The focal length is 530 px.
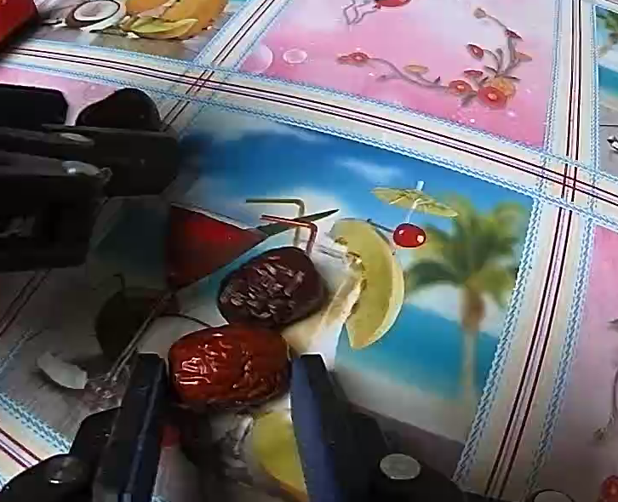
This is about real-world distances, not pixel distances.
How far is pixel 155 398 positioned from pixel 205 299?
1.88 inches

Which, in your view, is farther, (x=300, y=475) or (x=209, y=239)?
(x=209, y=239)

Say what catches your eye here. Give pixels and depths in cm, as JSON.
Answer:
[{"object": "darker date", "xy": [269, 287], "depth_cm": 13.4}, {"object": "red date", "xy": [230, 377], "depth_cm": 11.9}, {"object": "dark fruit", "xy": [119, 107], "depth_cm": 16.5}]

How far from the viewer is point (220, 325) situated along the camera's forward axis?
0.467 feet

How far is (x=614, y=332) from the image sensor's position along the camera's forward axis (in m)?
0.14

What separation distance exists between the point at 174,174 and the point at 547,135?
0.14 m

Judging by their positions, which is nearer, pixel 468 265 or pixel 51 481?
pixel 51 481

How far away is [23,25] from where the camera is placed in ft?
0.79

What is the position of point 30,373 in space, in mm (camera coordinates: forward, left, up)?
(134, 80, -37)

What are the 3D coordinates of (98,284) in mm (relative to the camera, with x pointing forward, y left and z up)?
(151, 64, -11)

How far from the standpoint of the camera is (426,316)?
0.14m

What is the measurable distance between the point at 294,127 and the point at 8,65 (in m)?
0.16

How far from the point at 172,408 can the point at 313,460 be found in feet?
0.17

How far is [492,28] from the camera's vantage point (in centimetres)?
21.7

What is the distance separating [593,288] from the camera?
144mm

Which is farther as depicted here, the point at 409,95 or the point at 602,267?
the point at 409,95

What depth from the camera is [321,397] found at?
4.17 inches

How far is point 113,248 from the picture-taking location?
159 mm
